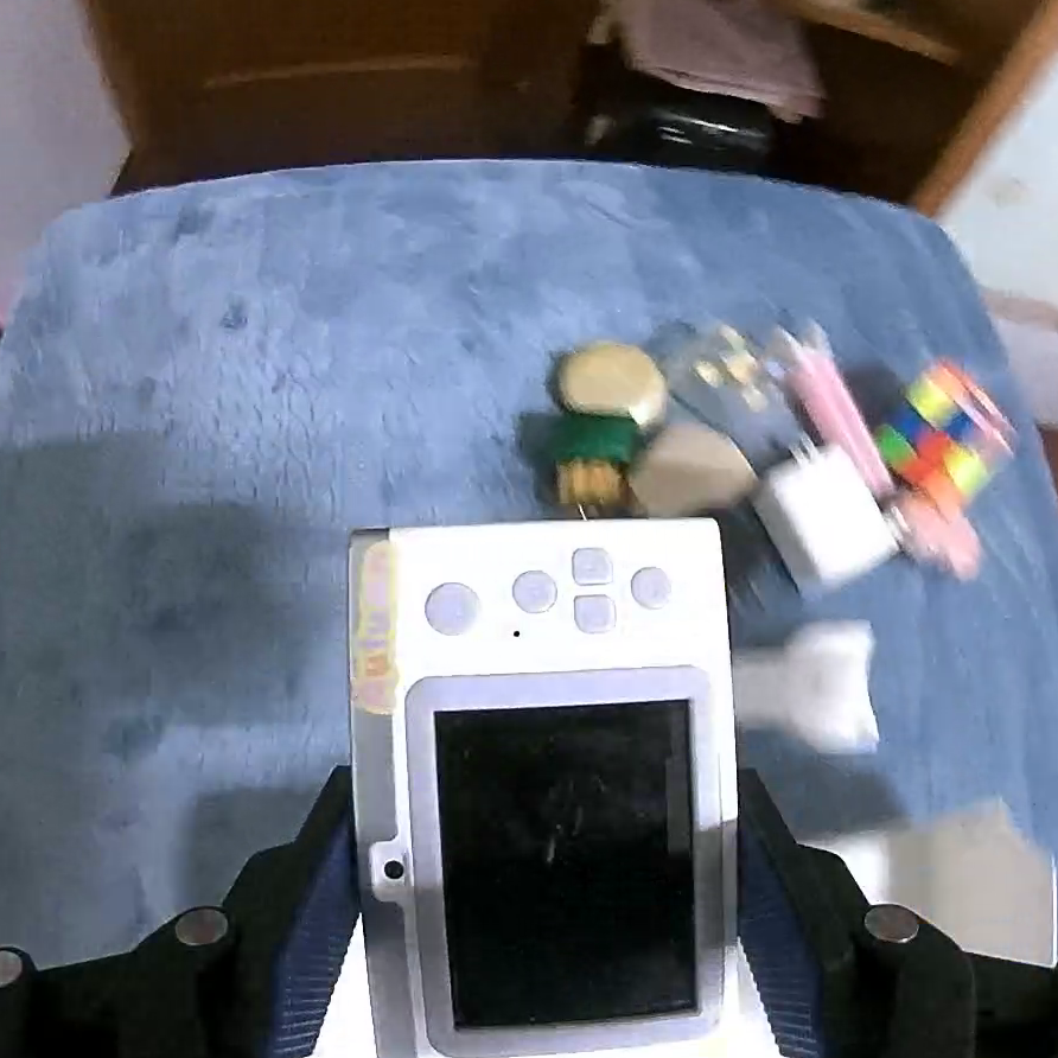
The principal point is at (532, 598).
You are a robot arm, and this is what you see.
Question: quick one: x, y, z of the white handheld game console from the camera in mm? axes x right, y down, z forward.
Answer: (0, 10, 97)

